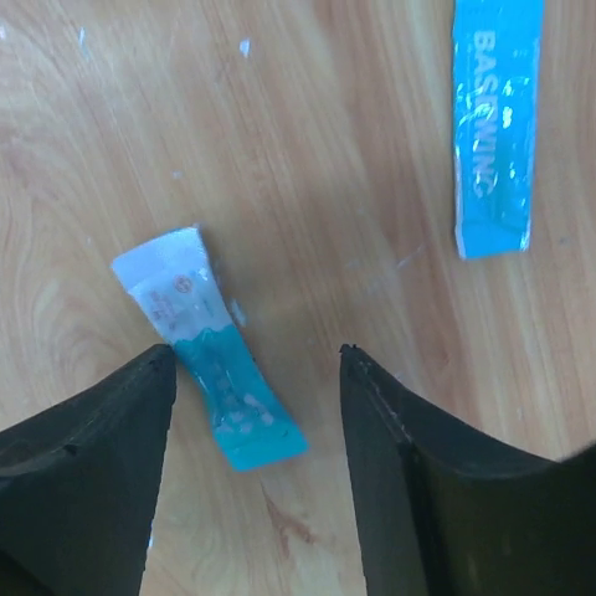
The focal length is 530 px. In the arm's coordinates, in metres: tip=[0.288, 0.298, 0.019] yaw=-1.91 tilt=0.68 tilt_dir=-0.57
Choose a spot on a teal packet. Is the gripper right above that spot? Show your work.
Teal packet: pixel (496, 24)
Where the gripper would land: (253, 354)
Gap right in the picture ≈ 0.064 m
Gap up in the picture ≈ 0.088 m
Picture right, in the arm's axes = (cos(yaw), sin(yaw)) = (cos(-1.91), sin(-1.91)) = (-0.333, -0.943)
Picture up, in the arm's axes = (-sin(yaw), cos(yaw)) = (0.943, -0.333)
Move = gap right · picture right + gap up · picture up = 0.064 · (-0.333, -0.943) + 0.088 · (0.943, -0.333) = (0.062, -0.090) m
Goal = tip + move = (0.288, 0.298) + (0.062, -0.090) = (0.350, 0.208) m
Distance to move = √(0.062² + (-0.090)²) = 0.109 m
Lined up (within 0.02 m)? 0.109 ≥ 0.02, so no
